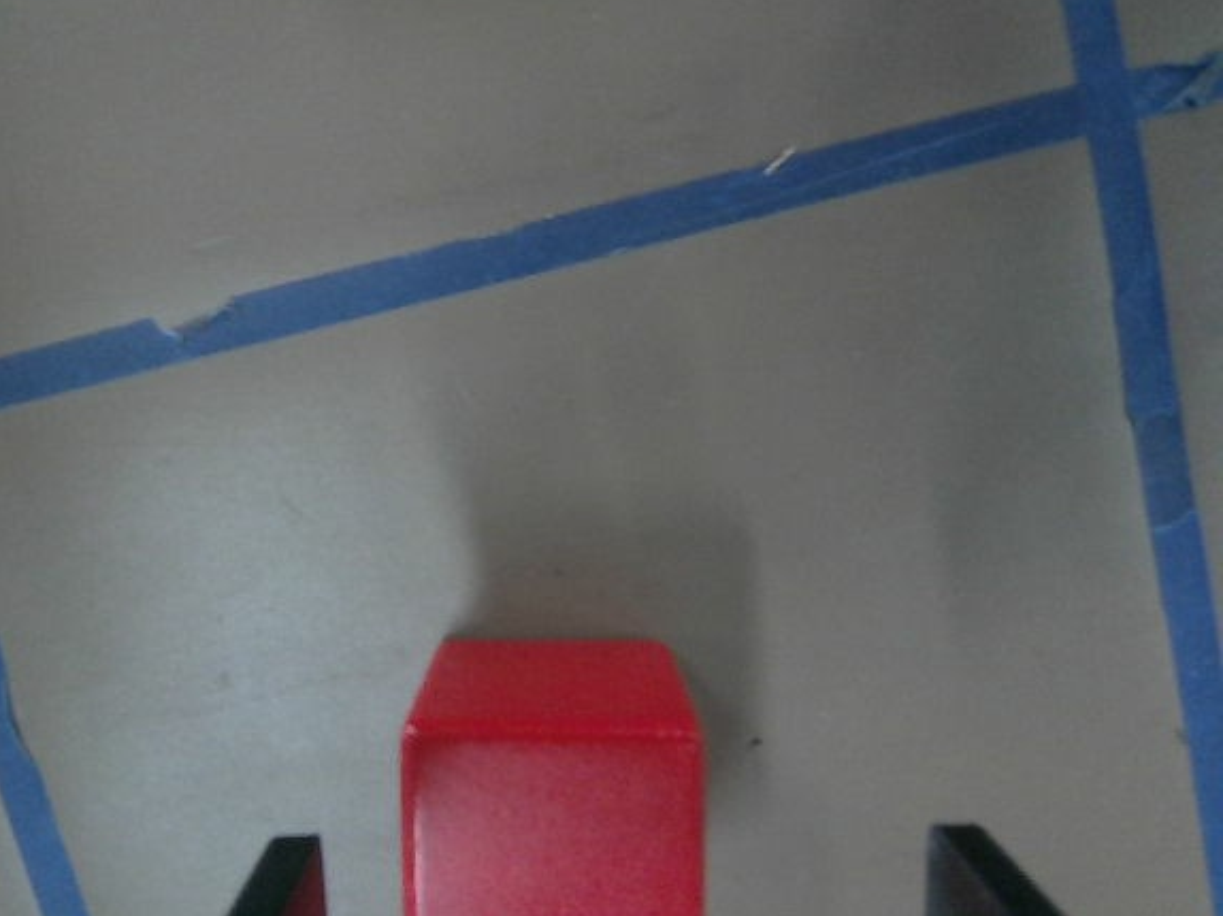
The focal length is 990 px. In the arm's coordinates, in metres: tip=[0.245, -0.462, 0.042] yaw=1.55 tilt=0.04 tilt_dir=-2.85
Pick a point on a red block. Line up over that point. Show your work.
Red block: at (552, 755)
Going straight down, the gripper lands at: (617, 844)
Gap right in the image ≈ -0.010 m
Gap up in the image ≈ 0.015 m
Image right, in the arm's axes = (cos(yaw), sin(yaw)) = (cos(1.55), sin(1.55)) = (0.021, 1.000)
Image up, in the arm's axes = (-sin(yaw), cos(yaw)) = (-1.000, 0.021)
Move = gap right * image right + gap up * image up = -0.010 * (0.021, 1.000) + 0.015 * (-1.000, 0.021) = (-0.015, -0.010) m
New position = tip + move = (0.245, -0.462) + (-0.015, -0.010) = (0.230, -0.472) m
Length of the move = sqrt((-0.015)^2 + (-0.010)^2) = 0.018 m
Lined up to begin with (within 0.02 m)? 0.018 < 0.02, so yes
